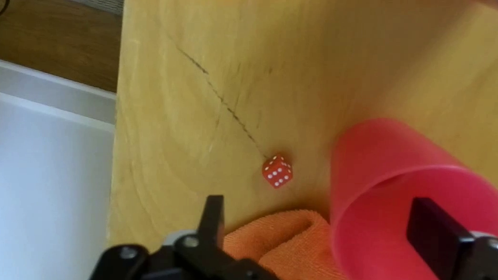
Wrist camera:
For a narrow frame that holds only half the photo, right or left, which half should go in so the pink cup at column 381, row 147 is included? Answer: right
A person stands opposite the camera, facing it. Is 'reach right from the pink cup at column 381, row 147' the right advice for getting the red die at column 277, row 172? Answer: yes
